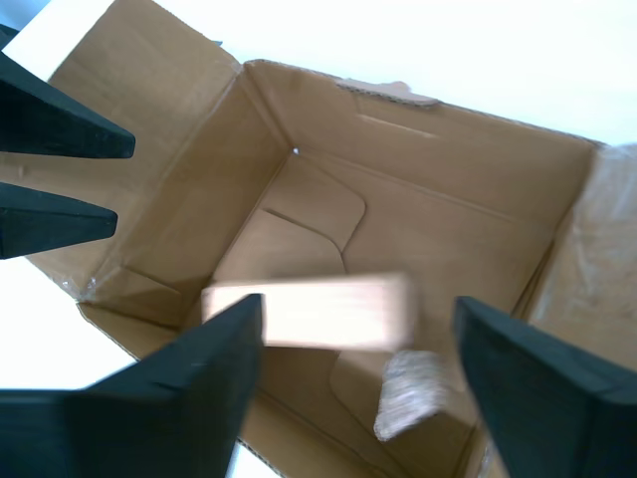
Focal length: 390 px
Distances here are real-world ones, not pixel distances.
Q: Kindly provide the distance between point (x=491, y=362) and point (x=153, y=369).
A: Around 7.0 centimetres
Q: how far away is point (x=227, y=436) from point (x=244, y=381)
A: Around 1.3 centimetres
Q: I'd like the distance from the camera to point (x=227, y=436).
A: Around 8.3 centimetres
Q: Which is further into the scene, point (x=244, y=381) or point (x=164, y=355)?
A: Point (x=244, y=381)
Q: Guess how far point (x=491, y=362) is from the lens.
A: Around 8.8 centimetres
Q: Point (x=209, y=325) is how far from the camera?
A: Around 8.4 centimetres
